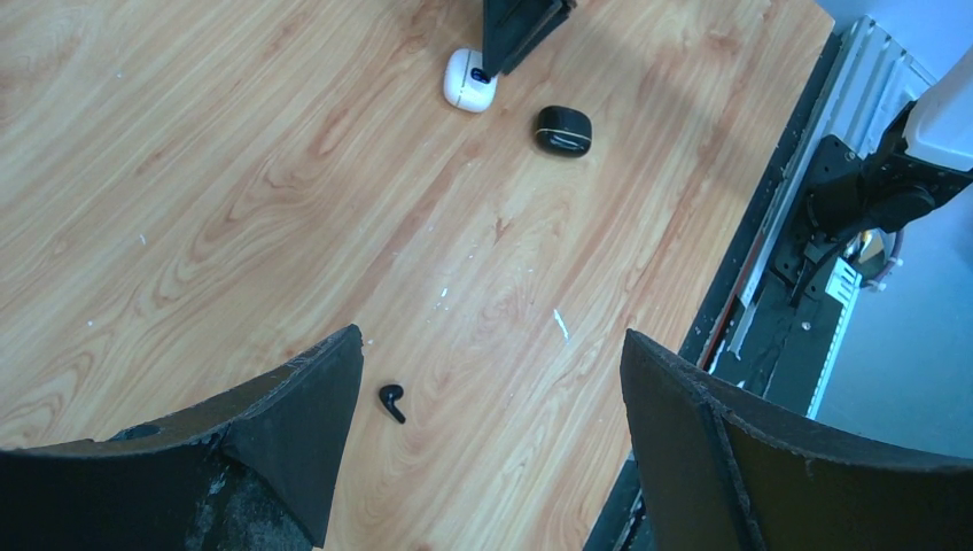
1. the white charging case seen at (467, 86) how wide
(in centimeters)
4.4
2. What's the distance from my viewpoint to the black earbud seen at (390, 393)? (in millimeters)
372
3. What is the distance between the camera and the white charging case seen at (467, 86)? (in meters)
0.423
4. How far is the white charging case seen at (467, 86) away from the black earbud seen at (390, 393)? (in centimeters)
26.1
